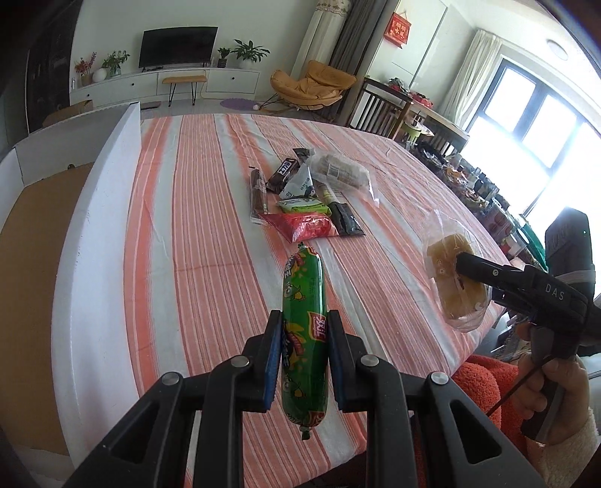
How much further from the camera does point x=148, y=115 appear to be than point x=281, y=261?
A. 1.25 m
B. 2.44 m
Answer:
A.
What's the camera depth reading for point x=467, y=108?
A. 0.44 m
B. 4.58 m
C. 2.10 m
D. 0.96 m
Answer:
C.
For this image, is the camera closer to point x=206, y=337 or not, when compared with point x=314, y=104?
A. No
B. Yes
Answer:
B.
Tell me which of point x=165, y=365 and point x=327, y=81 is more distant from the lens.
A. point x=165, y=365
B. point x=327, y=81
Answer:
B.
